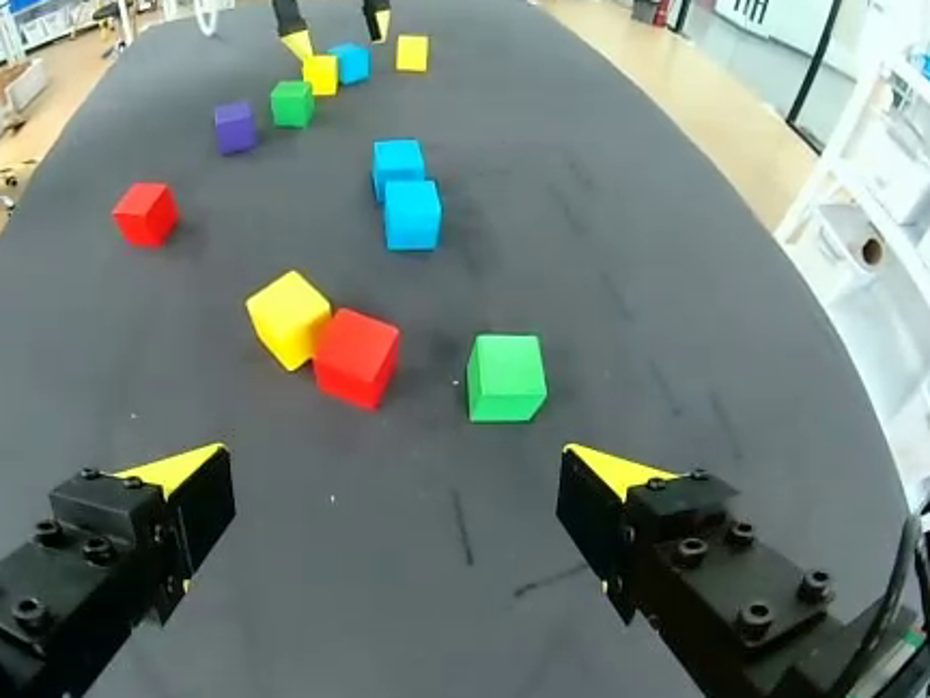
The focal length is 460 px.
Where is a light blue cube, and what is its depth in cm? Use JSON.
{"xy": [410, 201], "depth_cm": 25.8}
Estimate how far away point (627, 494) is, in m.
0.072
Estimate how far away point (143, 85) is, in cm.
42.8
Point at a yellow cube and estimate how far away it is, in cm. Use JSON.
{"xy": [291, 313], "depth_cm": 20.4}
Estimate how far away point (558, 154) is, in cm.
35.5
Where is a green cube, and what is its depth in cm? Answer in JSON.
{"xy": [506, 378], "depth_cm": 19.0}
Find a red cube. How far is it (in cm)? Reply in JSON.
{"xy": [147, 212], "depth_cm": 24.8}
